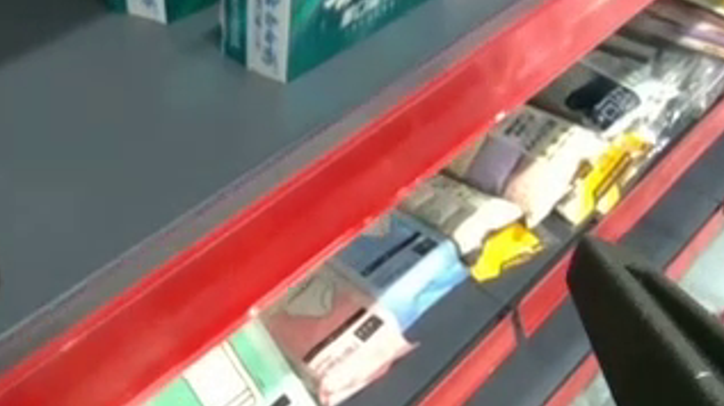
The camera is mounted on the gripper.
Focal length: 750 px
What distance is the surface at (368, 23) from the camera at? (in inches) about 14.0 inches
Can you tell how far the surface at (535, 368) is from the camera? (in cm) about 121.9 centimeters
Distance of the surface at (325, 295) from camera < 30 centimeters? nope
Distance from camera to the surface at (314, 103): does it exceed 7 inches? yep
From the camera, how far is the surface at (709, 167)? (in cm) about 164.0 centimeters
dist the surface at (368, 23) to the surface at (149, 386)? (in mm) about 192 millimeters
